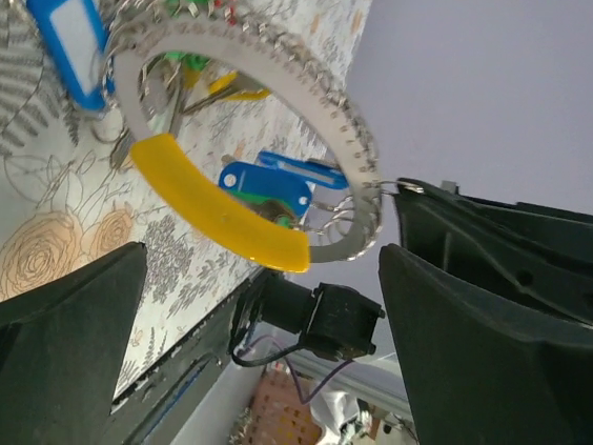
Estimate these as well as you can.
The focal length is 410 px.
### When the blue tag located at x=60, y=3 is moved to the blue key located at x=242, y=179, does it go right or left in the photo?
right

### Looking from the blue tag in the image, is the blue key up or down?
down

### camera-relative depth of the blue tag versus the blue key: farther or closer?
closer

